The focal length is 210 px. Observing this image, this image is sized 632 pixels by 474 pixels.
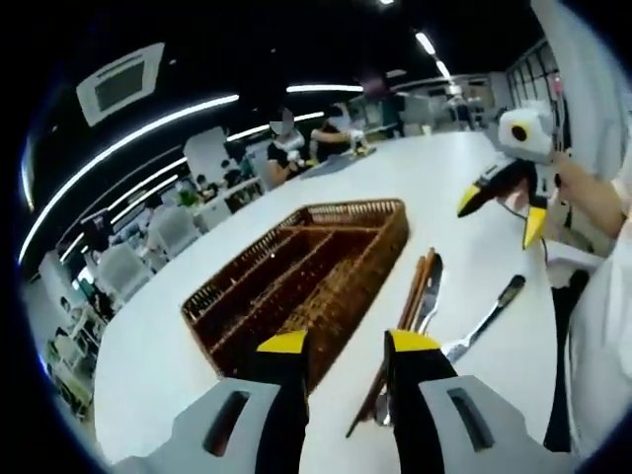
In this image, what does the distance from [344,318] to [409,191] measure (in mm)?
408

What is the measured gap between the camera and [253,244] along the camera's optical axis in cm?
37.3

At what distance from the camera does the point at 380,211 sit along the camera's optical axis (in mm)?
366

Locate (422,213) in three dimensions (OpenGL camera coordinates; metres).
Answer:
(0.166, 0.057, -0.383)

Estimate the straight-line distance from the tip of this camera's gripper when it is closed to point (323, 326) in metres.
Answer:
0.064

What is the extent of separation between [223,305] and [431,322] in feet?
0.869

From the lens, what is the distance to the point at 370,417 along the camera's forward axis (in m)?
0.122

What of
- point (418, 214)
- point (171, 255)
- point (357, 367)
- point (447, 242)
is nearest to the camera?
point (357, 367)

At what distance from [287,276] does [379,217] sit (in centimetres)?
20.1

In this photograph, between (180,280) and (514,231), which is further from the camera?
(180,280)

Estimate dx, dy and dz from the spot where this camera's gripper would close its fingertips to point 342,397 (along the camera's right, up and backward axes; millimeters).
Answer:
(7, -84, -22)

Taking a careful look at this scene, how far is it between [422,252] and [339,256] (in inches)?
4.88

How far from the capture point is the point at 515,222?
25.7 cm

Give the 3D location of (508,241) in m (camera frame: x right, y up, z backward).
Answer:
(0.252, 0.003, -0.233)

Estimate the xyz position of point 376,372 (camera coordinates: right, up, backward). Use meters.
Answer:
(0.035, -0.116, -0.159)

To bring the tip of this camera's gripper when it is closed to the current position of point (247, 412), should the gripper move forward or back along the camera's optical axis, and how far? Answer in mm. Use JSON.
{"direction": "back", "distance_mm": 79}

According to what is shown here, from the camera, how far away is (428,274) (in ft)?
0.791

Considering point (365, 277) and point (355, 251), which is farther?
point (355, 251)

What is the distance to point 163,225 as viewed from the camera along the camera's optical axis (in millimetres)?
1380

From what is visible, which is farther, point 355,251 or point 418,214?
point 418,214

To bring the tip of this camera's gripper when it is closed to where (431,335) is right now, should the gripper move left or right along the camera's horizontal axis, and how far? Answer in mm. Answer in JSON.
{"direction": "right", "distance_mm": 93}

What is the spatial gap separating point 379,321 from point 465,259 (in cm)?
14.4

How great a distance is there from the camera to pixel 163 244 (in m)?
1.379

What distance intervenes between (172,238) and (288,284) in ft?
6.120

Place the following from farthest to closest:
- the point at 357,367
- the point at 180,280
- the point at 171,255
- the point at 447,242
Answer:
the point at 171,255
the point at 180,280
the point at 447,242
the point at 357,367

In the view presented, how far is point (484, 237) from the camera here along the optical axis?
26.1 centimetres

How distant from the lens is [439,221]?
338 mm
